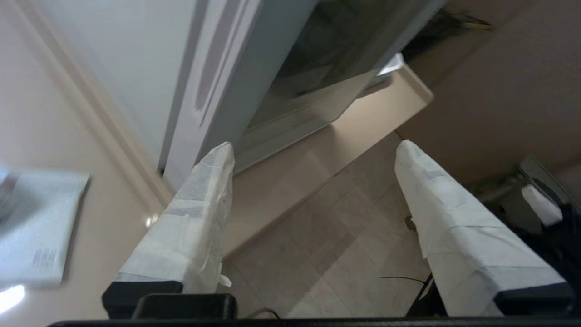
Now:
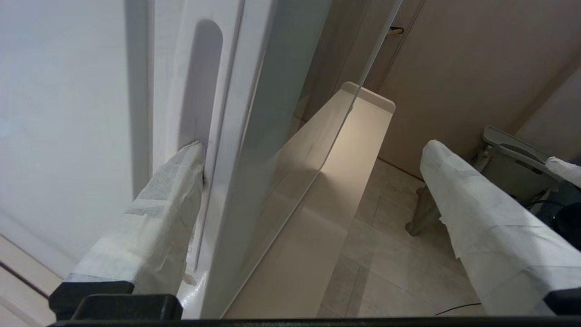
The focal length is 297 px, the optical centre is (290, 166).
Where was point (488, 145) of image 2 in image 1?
[520, 174]
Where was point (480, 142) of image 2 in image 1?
[514, 170]
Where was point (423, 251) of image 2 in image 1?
[412, 245]
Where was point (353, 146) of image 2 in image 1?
[374, 117]
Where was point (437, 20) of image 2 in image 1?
[530, 30]
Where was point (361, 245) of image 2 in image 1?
[357, 216]
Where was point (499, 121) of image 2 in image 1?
[544, 157]
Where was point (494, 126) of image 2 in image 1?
[538, 159]
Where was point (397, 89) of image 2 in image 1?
[457, 88]
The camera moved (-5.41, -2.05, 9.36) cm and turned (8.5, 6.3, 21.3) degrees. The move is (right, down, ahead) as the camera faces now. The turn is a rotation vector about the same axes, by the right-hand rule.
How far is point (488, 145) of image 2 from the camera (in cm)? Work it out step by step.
Same point in image 1: (520, 174)
Lens distortion: small
Without the rotation = (520, 174) rotated by (-8.5, -6.3, -21.3) degrees = (467, 143)
Shift in x = 467 - 488 = -21 px
Pixels from centre = 467 - 290 = 177 px
Depth = (focal length × move right - pixels from centre × move ahead) / shift = (297 × (-5.41) - 177 × 9.36) / (-21) = (-1606.77 - 1656.72) / (-21) = -3263.49 / (-21) = 155.4 cm
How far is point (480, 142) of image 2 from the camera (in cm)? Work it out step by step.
Same point in image 1: (514, 170)
Lens distortion: small
Without the rotation = (514, 170) rotated by (-8.5, -6.3, -21.3) degrees = (461, 141)
Shift in x = 461 - 480 = -19 px
Pixels from centre = 461 - 290 = 171 px
Depth = (focal length × move right - pixels from centre × move ahead) / shift = (297 × (-5.41) - 171 × 9.36) / (-19) = (-1606.77 - 1600.56) / (-19) = -3207.33 / (-19) = 168.8 cm
